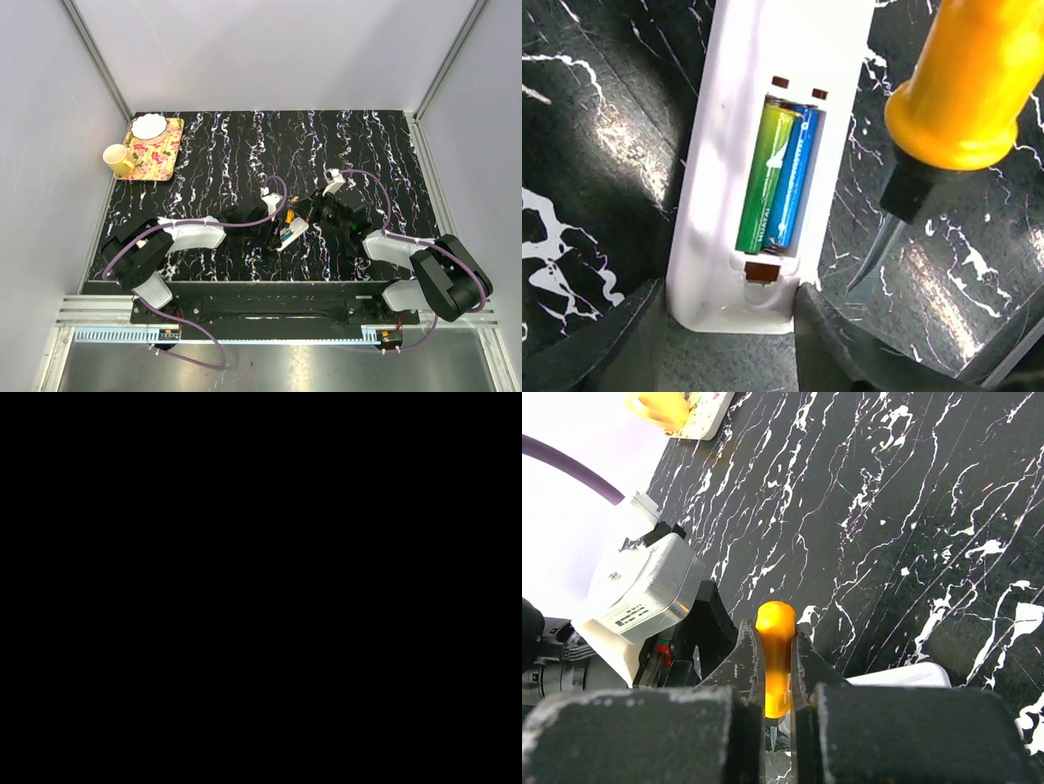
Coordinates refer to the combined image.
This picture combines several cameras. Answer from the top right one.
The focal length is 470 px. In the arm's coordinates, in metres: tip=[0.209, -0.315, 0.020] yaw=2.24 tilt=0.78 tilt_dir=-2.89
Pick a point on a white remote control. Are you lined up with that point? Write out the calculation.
White remote control: at (768, 48)
Going straight down, the gripper lands at: (727, 293)
Gap right in the picture ≈ 0.007 m
Gap up in the picture ≈ 0.072 m
Picture right, in the arm's axes = (cos(yaw), sin(yaw)) = (cos(2.24), sin(2.24)) = (-0.620, 0.784)
Picture up, in the arm's axes = (-sin(yaw), cos(yaw)) = (-0.784, -0.620)
Move = gap right · picture right + gap up · picture up = 0.007 · (-0.620, 0.784) + 0.072 · (-0.784, -0.620) = (-0.061, -0.039) m
Goal = tip + move = (0.209, -0.315) + (-0.061, -0.039) = (0.148, -0.354) m
Distance to move = √((-0.061)² + (-0.039)²) = 0.072 m
Lined up (within 0.02 m)? 0.072 ≥ 0.02, so no
